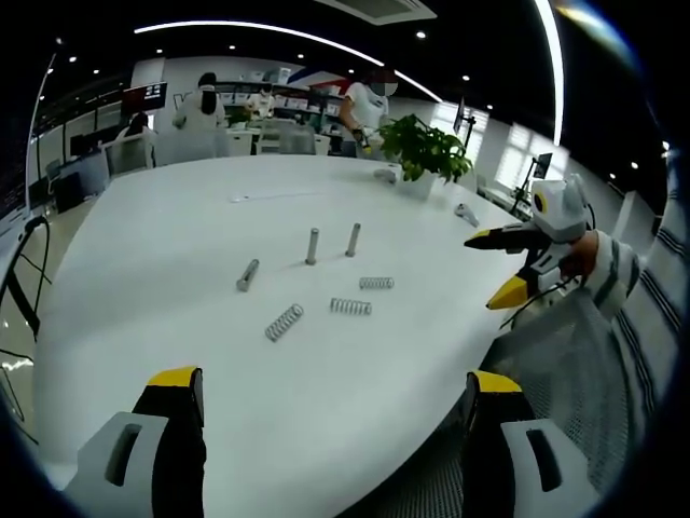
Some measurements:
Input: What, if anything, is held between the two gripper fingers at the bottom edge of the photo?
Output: The gripper fingers are open and not holding anything.
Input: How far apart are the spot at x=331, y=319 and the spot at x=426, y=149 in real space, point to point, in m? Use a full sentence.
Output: The real-world distance between the spot at x=331, y=319 and the spot at x=426, y=149 is approximately 0.750 metres.
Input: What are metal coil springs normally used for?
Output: Storing energy and absorbing shock
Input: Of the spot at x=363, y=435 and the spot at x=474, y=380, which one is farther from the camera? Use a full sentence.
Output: Given the spot at x=474, y=380 and the spot at x=363, y=435, the farther one from the lens is the spot at x=363, y=435.
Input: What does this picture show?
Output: A wide-angle view over a white table with metal springs, bolt-like metal pieces and a leafy plant on it, with a person holding another gripper on the right and people in an office behind.
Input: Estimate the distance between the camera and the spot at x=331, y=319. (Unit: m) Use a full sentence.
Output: Looking through the camera, the spot at x=331, y=319 is about 0.272 metres away.
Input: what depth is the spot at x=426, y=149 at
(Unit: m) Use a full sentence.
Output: Relative to the camera, the spot at x=426, y=149 sits at a depth of 0.719 metres.
